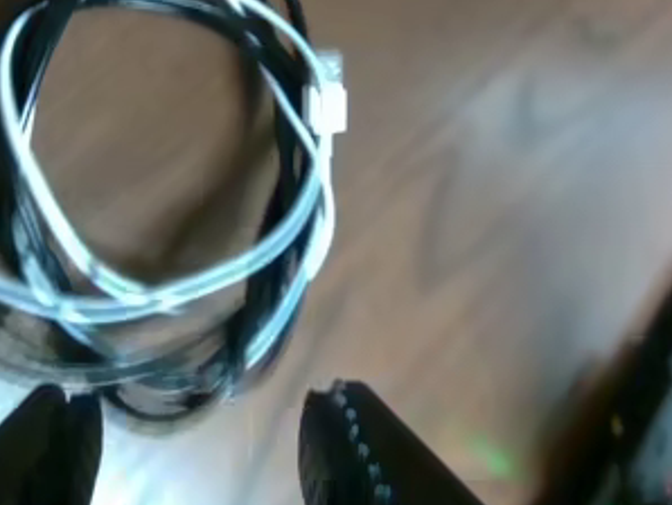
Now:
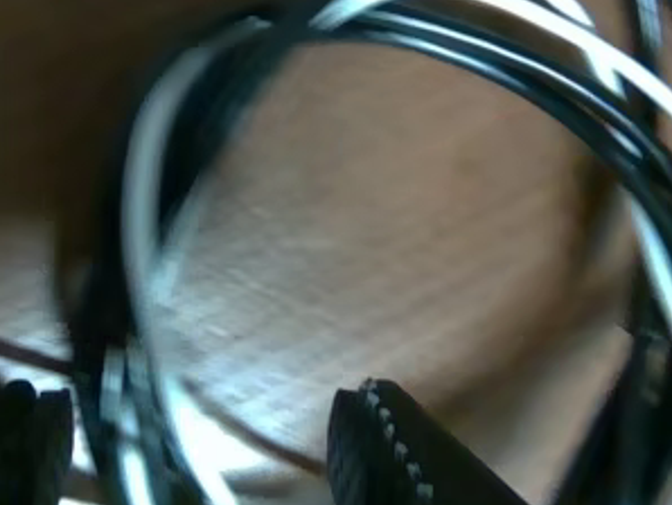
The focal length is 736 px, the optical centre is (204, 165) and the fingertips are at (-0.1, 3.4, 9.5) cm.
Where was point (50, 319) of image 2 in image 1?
out of view
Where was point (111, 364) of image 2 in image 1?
[3, 213]
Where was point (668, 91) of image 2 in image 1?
[269, 9]
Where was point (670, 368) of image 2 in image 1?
[301, 156]
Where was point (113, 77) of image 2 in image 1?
out of view
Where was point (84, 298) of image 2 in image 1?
out of view
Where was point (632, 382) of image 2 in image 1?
[285, 172]
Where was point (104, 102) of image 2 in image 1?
out of view
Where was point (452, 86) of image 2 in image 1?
[157, 25]
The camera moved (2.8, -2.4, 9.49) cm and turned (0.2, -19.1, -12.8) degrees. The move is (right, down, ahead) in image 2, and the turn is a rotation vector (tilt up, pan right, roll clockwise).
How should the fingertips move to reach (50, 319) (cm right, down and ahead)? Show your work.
In image 1: out of view, so can't triangulate
Depth ≈ 12.6 cm
Right of the camera = (x - centre x) * depth / focal length = (50 - 204) * 12.6 / 736 = -2.6 cm
Down from the camera = (y - centre y) * depth / focal length = (319 - 165) * 12.6 / 736 = 2.6 cm
Offset = (right, down, depth) - fingertips = (-2.6, 2.6, 12.6) - (-0.1, 3.4, 9.5) = (-2.5, -0.8, 3.1) cm
If I closed now, would that point be between the fingertips? no
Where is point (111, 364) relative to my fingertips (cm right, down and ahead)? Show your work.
In image 1: (3, 213)
Lens distortion: small
With the camera's turn undone = (3, 213) rotated by (-0.2, 19.1, 12.8) degrees = (246, 197)
Disparity in y = 197 - 364 = -167 px
Pixels from centre = 197 - 165 = 32 px
Depth = (focal length * move down - pixels from centre * move ahead) / disparity = (736 * (-2.4) - 32 * 9.49) / (-167) = (-1766.4 - 303.68) / (-167) = -2070.08 / (-167) = 12.4 cm
Right of the camera = (x - centre x) * depth / focal length = (111 - 204) * 12.4 / 736 = -1.6 cm
Down from the camera = (y - centre y) * depth / focal length = (364 - 165) * 12.4 / 736 = 3.4 cm
Offset = (right, down, depth) - fingertips = (-1.6, 3.4, 12.4) - (-0.1, 3.4, 9.5) = (-1.5, 0.0, 2.9) cm
If I closed now, would that point be between the fingertips? no
